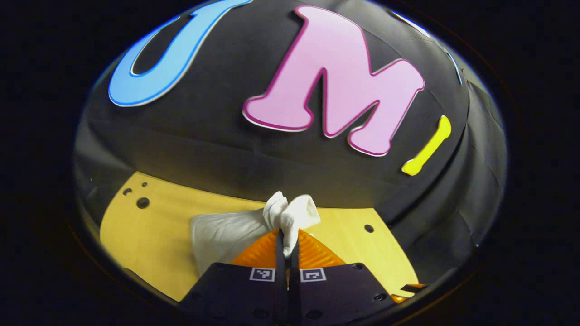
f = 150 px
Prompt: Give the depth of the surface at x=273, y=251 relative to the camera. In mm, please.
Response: 91

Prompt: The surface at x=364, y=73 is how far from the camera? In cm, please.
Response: 18.1

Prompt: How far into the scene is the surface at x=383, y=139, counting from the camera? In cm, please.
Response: 28.3

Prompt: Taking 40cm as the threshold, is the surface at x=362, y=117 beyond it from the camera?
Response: No

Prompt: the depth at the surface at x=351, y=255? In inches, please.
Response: 14.0

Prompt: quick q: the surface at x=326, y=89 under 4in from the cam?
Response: No

